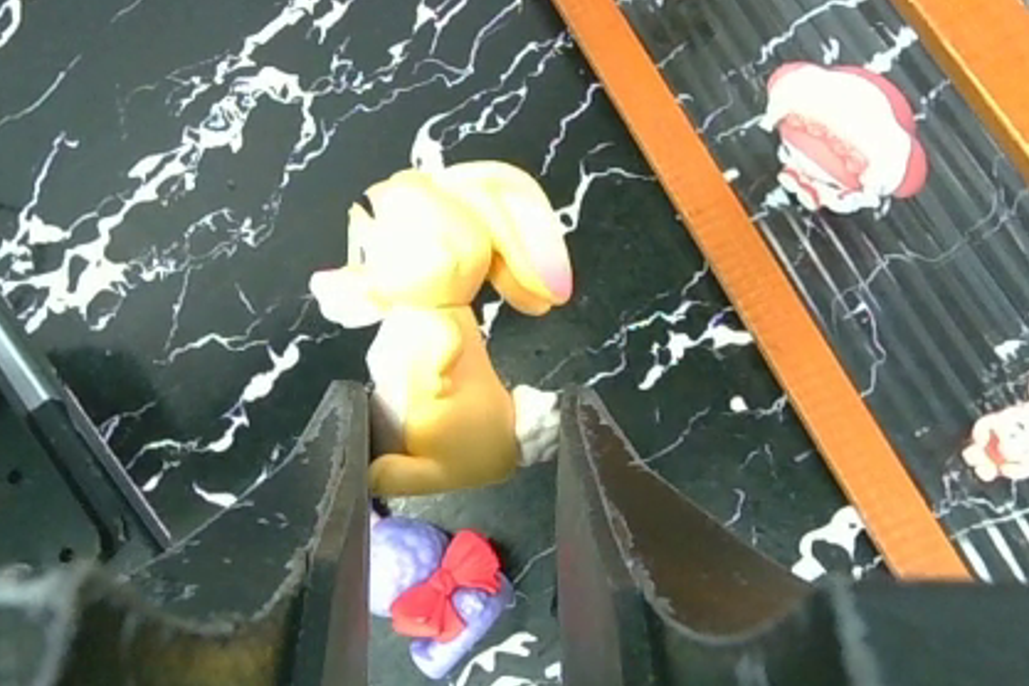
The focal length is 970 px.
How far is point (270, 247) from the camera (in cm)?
40.2
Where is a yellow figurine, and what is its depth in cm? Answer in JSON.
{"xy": [435, 317], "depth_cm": 13.5}
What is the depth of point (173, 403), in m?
0.389
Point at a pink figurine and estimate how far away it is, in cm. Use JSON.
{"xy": [1025, 428], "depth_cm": 28.1}
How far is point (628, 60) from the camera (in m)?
0.374
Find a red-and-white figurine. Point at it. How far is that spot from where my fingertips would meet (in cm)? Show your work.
Where the fingertips would meet: at (469, 408), depth ≈ 14.9 cm
Red-and-white figurine: at (837, 136), depth ≈ 30.2 cm
Ahead = object depth - fingertip depth = 30.2 - 14.9 = 15.3 cm
Right of the fingertips ≈ 11.3 cm
Down from the fingertips ≈ -6.5 cm
Total distance = √(ahead² + right² + down²) = √(15.3² + 11.3² + (-6.5)²) = 20.1 cm
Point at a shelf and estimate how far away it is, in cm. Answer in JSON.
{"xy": [719, 223], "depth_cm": 35.0}
